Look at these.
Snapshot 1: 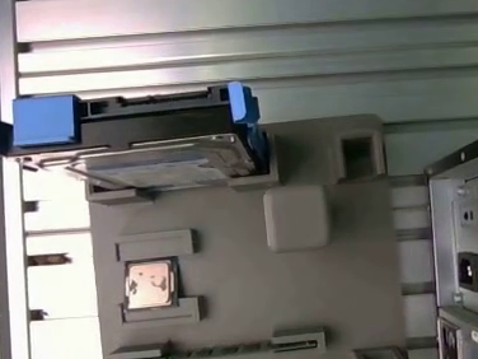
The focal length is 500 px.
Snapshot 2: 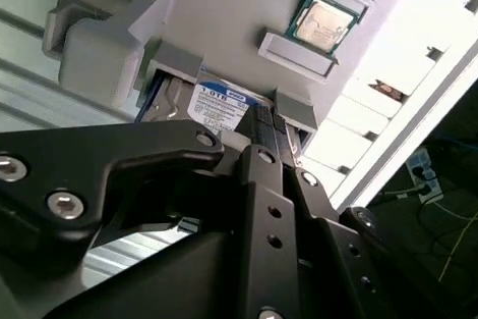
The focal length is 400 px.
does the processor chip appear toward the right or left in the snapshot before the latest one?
left
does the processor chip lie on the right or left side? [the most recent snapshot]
right
